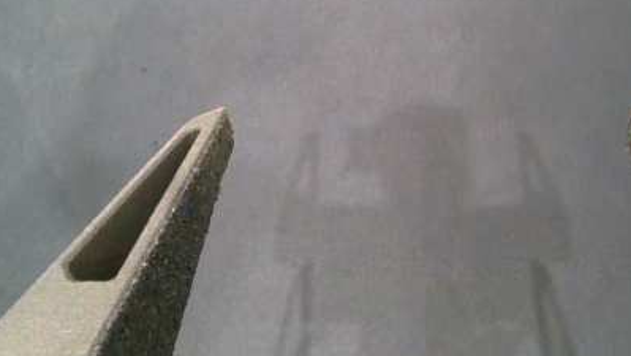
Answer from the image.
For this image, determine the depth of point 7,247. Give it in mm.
Around 260 mm

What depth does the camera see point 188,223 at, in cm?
Around 10.2 cm

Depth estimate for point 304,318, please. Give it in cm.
Around 22.9 cm

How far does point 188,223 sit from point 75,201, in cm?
Around 18.6 cm

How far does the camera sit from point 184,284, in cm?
Around 10.1 cm

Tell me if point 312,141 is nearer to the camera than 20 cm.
No

